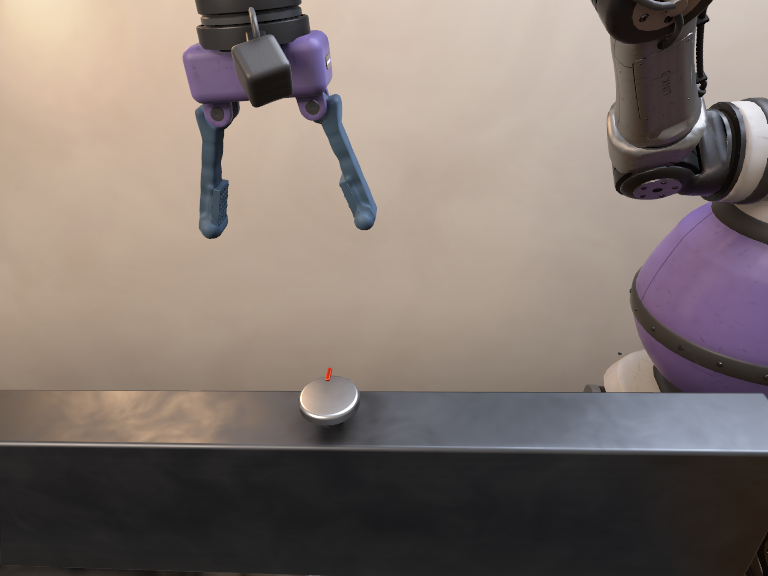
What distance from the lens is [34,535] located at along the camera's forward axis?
24.61 inches

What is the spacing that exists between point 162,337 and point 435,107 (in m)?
1.01

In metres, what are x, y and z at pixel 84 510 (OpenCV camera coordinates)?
(-0.324, 0.241, 0.592)

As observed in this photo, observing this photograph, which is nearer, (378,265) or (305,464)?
(305,464)

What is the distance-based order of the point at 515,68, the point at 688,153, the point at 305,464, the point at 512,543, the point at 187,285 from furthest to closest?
the point at 187,285 → the point at 515,68 → the point at 688,153 → the point at 512,543 → the point at 305,464

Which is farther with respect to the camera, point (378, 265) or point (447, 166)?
point (378, 265)

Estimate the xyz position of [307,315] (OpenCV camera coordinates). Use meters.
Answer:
(-0.212, 0.076, 1.515)

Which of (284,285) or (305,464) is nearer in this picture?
(305,464)

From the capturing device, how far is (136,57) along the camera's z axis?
3.844ft

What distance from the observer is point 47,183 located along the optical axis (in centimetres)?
134.7

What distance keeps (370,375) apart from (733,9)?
3.965 feet

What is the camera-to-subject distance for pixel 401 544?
1.931 feet

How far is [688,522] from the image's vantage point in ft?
1.76

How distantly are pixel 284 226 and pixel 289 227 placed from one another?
1.3 centimetres

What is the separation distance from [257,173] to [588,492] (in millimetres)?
1031

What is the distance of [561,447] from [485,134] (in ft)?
2.84

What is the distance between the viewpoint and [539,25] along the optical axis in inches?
42.87

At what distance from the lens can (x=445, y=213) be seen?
4.337ft

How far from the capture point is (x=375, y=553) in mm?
601

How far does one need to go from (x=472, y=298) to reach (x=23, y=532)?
1078 millimetres

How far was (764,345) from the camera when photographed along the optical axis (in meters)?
0.74

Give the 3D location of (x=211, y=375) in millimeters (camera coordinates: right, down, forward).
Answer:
(-524, 266, 1661)

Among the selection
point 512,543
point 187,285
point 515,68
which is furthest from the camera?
point 187,285
